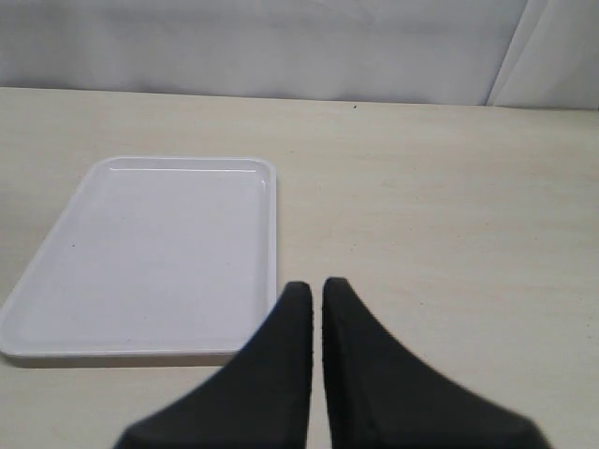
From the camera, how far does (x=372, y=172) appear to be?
20.58 inches

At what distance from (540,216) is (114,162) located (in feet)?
1.469

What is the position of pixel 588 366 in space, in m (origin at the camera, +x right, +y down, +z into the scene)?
(0.202, 0.112, 0.324)

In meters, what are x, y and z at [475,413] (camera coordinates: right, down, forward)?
(0.022, 0.026, 0.057)

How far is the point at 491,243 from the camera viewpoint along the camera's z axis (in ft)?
1.401

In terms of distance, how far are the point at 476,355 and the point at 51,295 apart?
0.314m

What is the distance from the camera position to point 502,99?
2.240ft

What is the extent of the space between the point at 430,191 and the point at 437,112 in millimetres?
221

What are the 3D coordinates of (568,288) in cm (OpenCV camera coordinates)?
(22.3, 6.8, 38.4)

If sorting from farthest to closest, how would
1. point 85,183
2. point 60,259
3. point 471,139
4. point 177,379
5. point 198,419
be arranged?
point 471,139 > point 85,183 > point 60,259 > point 177,379 > point 198,419

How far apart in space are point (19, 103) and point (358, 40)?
474 mm

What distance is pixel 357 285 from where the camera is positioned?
374mm

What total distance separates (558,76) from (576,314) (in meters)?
0.427

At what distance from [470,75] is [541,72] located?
9.7 cm

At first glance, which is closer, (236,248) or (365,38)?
(236,248)

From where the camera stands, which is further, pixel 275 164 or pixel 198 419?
pixel 275 164

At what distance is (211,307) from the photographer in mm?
348

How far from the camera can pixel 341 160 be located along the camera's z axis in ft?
1.784

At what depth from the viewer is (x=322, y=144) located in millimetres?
575

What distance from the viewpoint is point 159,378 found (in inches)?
11.89

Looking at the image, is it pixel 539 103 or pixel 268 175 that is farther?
pixel 539 103

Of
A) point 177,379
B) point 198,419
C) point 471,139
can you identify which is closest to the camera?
point 198,419

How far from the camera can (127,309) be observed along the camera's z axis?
1.128 feet
